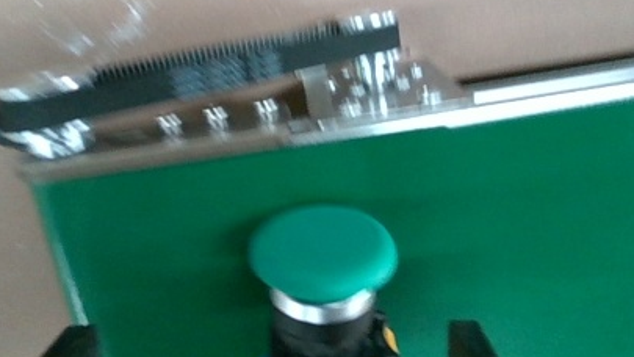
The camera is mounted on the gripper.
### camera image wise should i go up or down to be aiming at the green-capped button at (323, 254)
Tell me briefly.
Go up to aim at the green-capped button at (323, 254).

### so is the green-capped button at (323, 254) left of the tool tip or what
nope

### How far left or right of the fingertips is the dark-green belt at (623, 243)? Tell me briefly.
Should be 4.3 inches right.

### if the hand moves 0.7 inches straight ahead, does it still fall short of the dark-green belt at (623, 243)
yep

